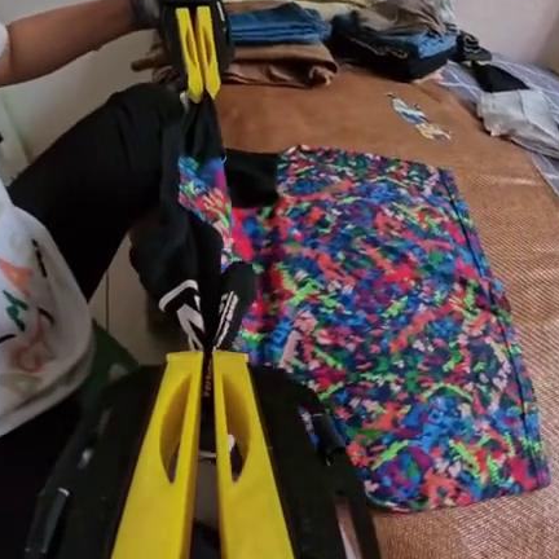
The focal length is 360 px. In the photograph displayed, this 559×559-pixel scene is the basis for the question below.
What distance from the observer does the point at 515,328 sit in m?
0.519

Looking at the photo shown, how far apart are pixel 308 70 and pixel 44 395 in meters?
0.934

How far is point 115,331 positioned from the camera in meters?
1.160

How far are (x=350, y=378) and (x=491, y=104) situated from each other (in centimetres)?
100.7

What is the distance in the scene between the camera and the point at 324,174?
2.156 feet

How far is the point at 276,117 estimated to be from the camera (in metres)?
0.786

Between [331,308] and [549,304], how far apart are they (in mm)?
422

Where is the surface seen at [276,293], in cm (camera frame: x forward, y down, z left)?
(49.0, 1.7, 0.4)

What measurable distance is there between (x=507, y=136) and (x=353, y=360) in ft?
2.889

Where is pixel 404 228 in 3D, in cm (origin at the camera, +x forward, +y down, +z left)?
(59.6, -8.9, -20.5)

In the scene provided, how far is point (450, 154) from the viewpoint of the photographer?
0.794 metres

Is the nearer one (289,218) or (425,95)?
(289,218)

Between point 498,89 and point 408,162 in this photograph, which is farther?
point 498,89

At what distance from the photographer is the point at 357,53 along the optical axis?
1.070m

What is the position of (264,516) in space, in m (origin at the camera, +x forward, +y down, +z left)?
(0.062, 0.046, 0.002)

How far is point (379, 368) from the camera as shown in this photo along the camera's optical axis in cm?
43.6

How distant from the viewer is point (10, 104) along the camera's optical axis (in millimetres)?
1364

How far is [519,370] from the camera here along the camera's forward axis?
464 millimetres

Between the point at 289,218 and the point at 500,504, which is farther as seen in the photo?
the point at 289,218

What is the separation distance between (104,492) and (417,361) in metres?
0.445

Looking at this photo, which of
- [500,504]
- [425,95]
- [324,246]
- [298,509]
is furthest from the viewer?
[425,95]

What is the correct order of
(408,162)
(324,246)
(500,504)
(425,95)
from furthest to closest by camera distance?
(425,95) > (408,162) > (324,246) > (500,504)

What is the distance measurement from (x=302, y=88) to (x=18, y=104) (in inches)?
55.42
